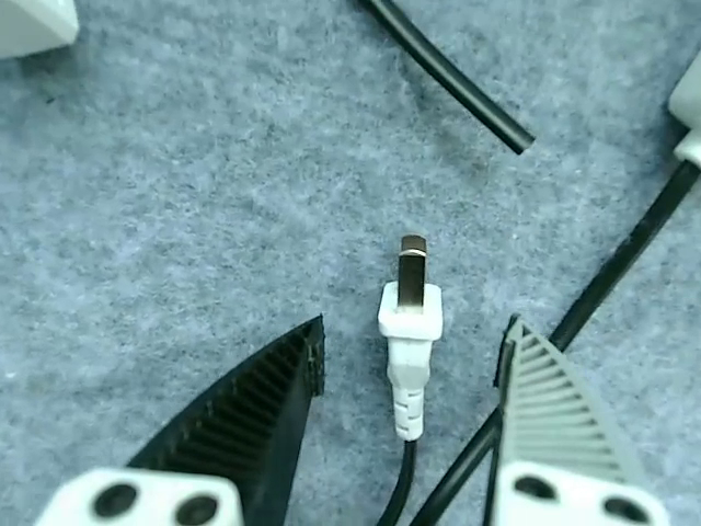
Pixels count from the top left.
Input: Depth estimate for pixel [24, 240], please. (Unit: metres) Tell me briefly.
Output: Its depth is about 0.123 m.
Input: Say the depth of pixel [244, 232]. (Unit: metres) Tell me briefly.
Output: I'd estimate 0.126 m.
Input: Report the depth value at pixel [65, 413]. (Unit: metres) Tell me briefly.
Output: The camera is 0.135 m from pixel [65, 413].
